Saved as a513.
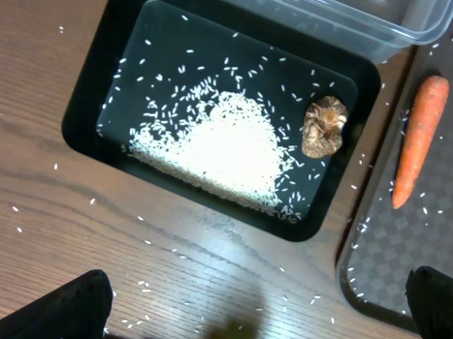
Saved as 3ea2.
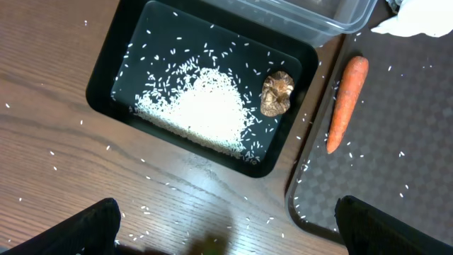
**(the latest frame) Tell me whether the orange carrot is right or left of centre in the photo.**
Right

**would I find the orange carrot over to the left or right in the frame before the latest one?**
Right

